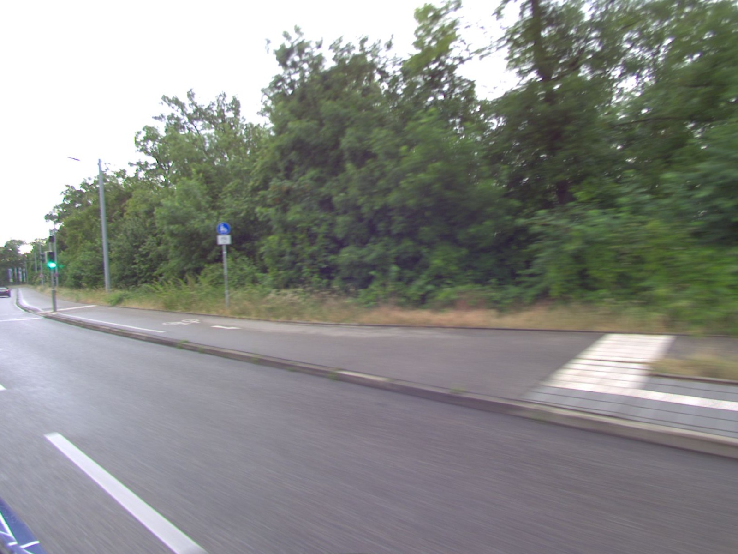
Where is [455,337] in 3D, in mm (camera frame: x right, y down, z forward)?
(1621, 1096, 8666)

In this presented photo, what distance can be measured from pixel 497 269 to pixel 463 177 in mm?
3352

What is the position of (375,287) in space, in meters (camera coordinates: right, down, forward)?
(0.17, 0.28, 12.64)

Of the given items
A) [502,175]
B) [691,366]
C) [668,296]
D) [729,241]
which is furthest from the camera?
[502,175]

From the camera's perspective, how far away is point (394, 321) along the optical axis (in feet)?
34.9

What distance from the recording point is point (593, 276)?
9.94m

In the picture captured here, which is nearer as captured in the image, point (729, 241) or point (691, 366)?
point (691, 366)

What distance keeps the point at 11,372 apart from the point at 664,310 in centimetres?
1164

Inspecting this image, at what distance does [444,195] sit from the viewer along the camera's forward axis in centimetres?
1315

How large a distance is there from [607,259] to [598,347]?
323 centimetres

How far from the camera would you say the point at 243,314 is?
48.1ft

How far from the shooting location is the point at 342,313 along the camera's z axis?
39.1 ft

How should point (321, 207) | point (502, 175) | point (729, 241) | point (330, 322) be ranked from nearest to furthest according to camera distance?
point (729, 241), point (330, 322), point (502, 175), point (321, 207)

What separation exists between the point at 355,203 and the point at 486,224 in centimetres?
399

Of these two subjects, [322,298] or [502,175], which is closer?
[322,298]

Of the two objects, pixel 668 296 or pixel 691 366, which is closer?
pixel 691 366

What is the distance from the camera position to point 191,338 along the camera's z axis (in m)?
10.6

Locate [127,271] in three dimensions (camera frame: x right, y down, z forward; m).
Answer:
(-15.95, -0.38, 30.02)

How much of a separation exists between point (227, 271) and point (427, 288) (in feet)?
33.0

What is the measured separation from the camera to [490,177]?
523 inches

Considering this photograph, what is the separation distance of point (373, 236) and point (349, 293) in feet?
5.94

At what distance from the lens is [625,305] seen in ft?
29.5

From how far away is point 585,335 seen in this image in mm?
8085
